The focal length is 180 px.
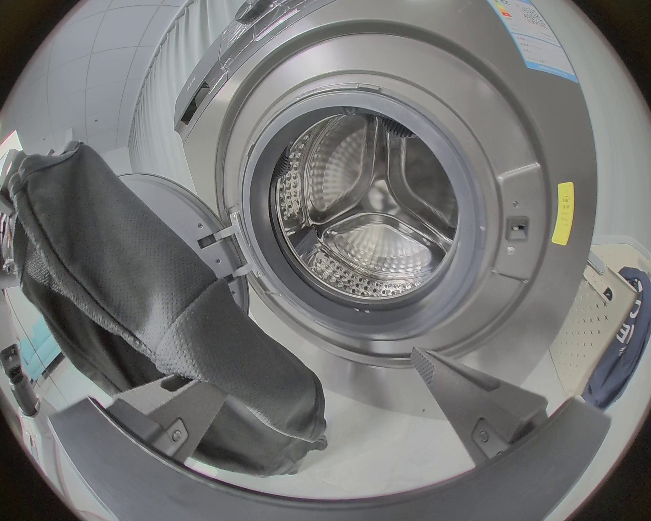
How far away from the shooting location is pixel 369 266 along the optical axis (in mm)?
523

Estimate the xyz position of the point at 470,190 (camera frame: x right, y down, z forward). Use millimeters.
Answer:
(120, -59, 116)

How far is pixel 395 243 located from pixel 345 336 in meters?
0.303

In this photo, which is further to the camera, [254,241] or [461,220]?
[254,241]

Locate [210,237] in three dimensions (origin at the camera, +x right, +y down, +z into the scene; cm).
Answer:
(-19.9, -4.0, 26.6)

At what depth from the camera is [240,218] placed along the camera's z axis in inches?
11.61

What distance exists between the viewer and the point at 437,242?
1.365 ft

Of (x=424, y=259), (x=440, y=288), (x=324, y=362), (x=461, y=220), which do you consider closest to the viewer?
(x=461, y=220)

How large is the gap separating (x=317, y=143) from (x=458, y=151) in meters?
0.443

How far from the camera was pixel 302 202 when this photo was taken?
0.558 meters

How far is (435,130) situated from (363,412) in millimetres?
583

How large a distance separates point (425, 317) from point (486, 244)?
0.363 ft

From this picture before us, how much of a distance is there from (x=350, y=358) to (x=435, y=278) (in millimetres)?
208

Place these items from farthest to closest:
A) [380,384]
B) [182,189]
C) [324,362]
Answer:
[324,362] → [380,384] → [182,189]

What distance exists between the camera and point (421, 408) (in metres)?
0.286

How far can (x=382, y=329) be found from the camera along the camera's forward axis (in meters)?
0.238

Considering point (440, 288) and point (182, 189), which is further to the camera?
point (182, 189)

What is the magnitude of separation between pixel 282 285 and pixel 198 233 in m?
0.174

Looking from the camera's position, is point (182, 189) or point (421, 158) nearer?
point (182, 189)

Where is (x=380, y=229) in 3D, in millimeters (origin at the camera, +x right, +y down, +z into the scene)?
(150, -86, 478)

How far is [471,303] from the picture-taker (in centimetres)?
15.8

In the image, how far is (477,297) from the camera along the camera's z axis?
0.152 metres

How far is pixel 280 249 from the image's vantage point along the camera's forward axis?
34.8 centimetres
